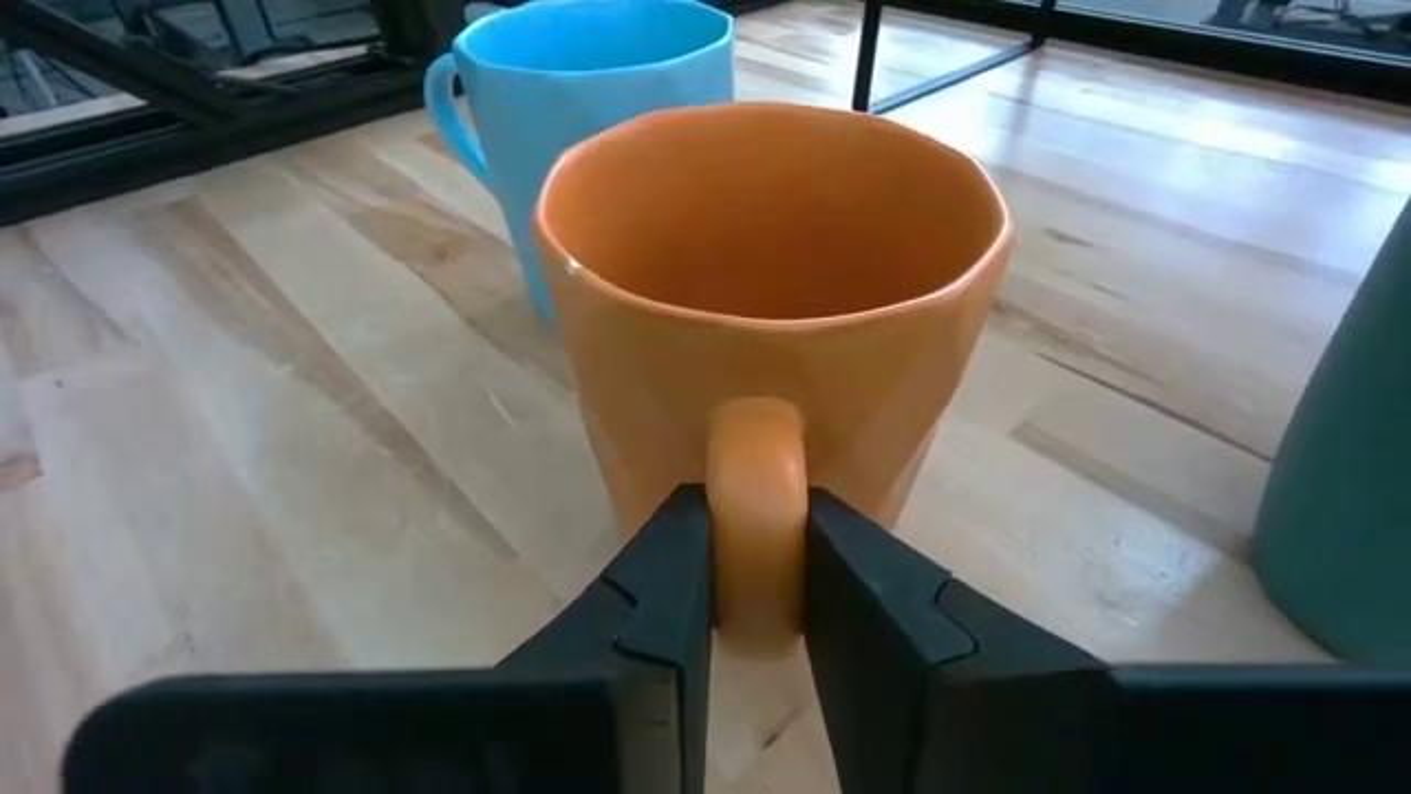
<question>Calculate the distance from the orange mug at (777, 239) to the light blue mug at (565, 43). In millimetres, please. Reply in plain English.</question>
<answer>Straight-line distance, the orange mug at (777, 239) to the light blue mug at (565, 43): 136 mm.</answer>
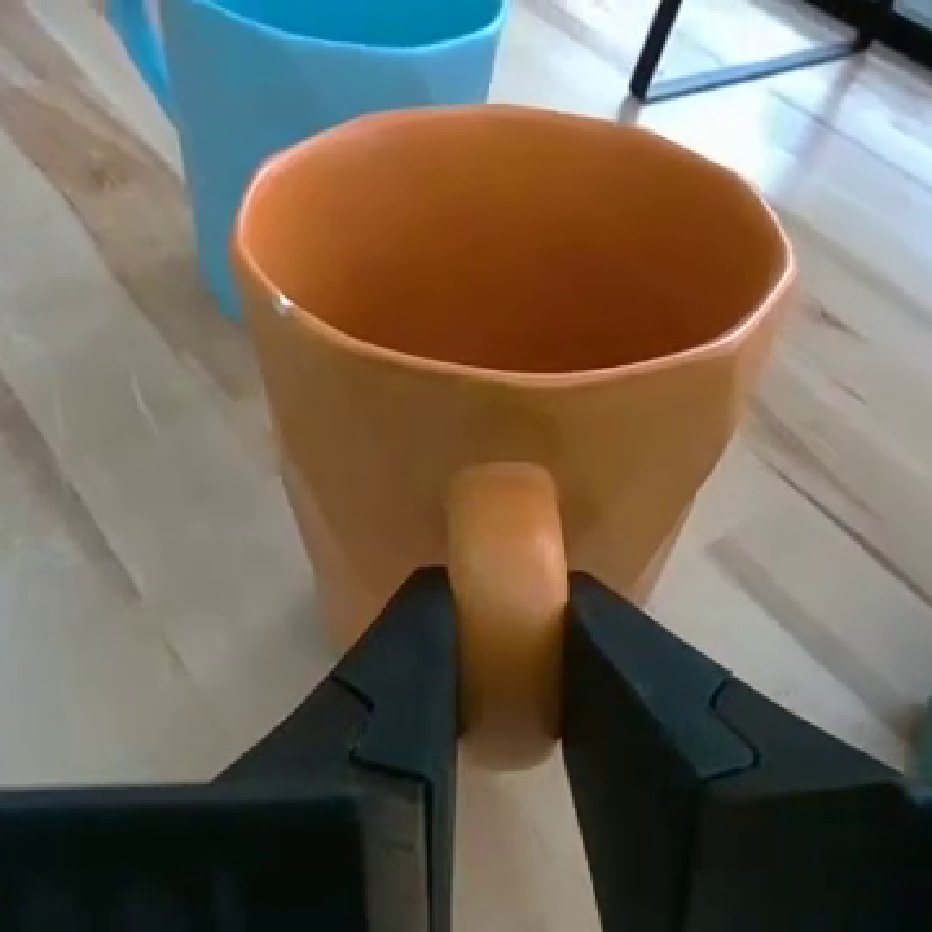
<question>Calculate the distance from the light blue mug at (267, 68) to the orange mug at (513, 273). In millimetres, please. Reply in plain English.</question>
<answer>Straight-line distance, the light blue mug at (267, 68) to the orange mug at (513, 273): 75 mm.</answer>
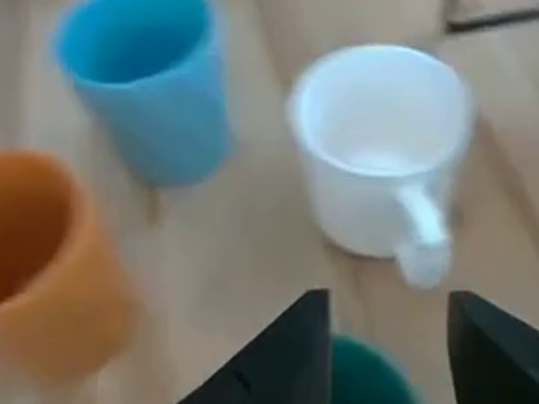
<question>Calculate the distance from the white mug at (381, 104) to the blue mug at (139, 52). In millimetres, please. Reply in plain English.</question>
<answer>Straight-line distance, the white mug at (381, 104) to the blue mug at (139, 52): 155 mm.</answer>
